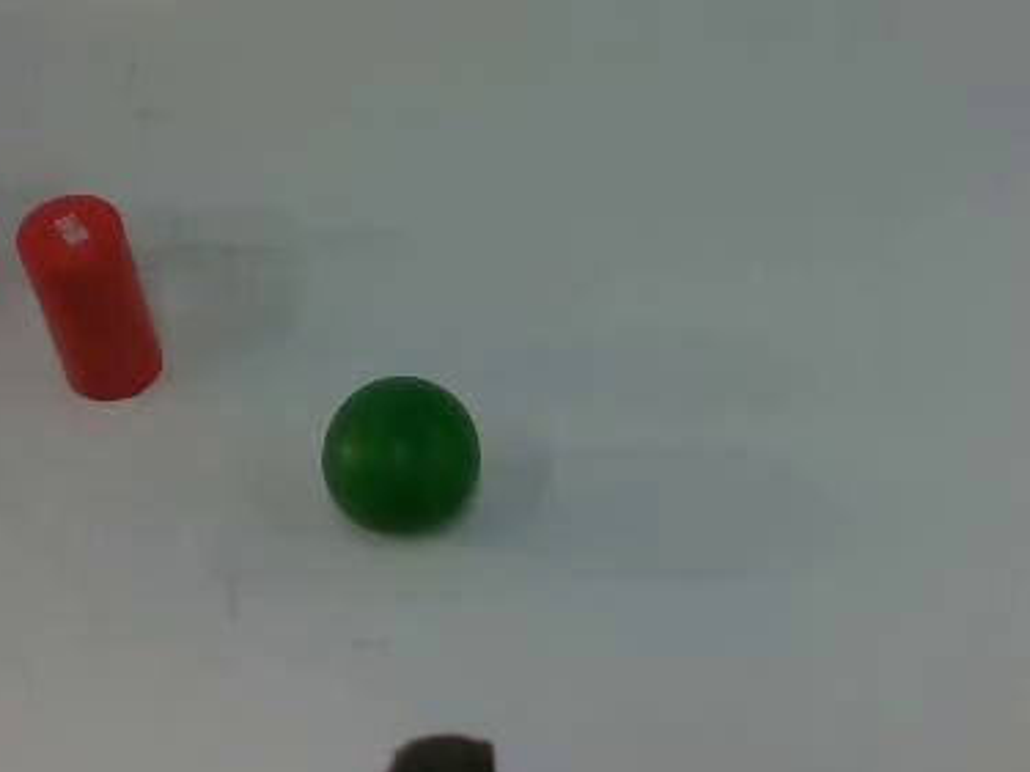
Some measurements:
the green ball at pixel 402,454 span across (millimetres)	43
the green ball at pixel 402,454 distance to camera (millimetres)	450
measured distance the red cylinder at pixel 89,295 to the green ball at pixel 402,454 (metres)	0.101
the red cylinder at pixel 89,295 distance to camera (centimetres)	46.9
